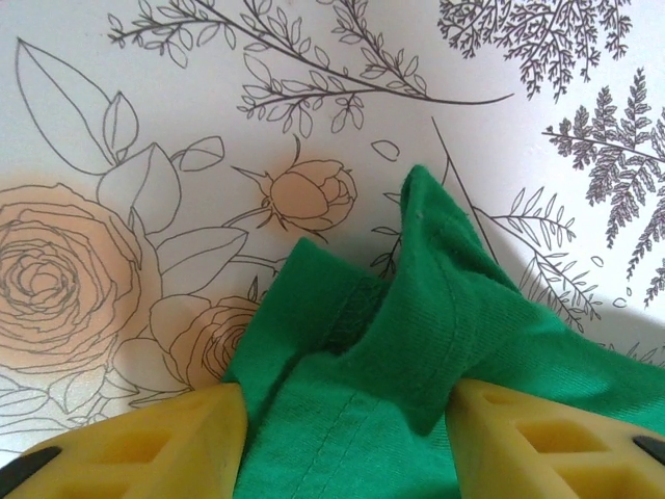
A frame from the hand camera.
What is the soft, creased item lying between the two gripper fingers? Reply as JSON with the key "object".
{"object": "green cloth"}
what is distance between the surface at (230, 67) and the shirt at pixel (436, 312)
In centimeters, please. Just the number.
6.6
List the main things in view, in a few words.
Green fabric, two yellow gripper fingers, floral-patterned surface
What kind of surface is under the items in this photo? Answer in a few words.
White surface with flower and leaf drawings
